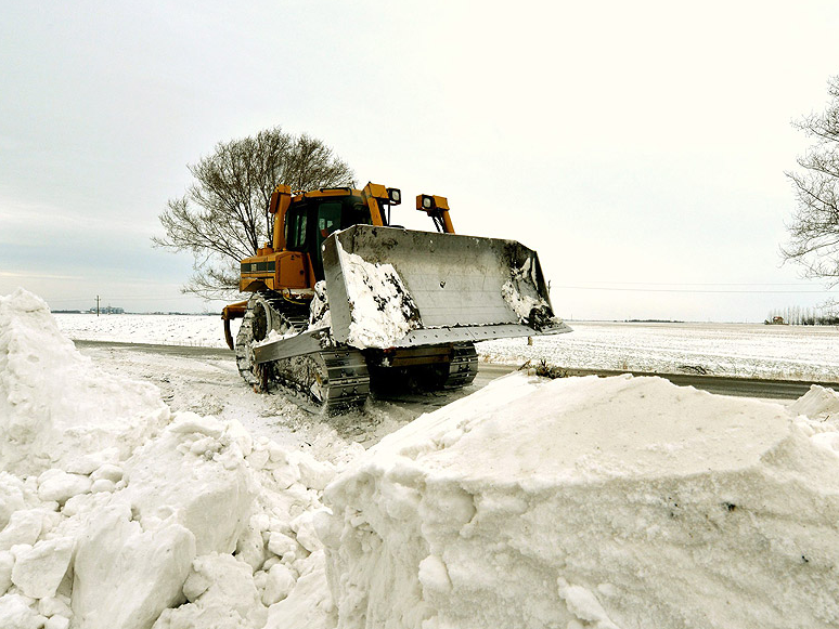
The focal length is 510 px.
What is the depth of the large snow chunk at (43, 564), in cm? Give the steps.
Edge pixels: (12, 567), (68, 567)
Actual size ~ 24.0 cm
Apparent size = 68 - 12 = 56 px
Depth = focal length * actual size / apparent size = 510 * 24.0 / 56 = 218.6 cm
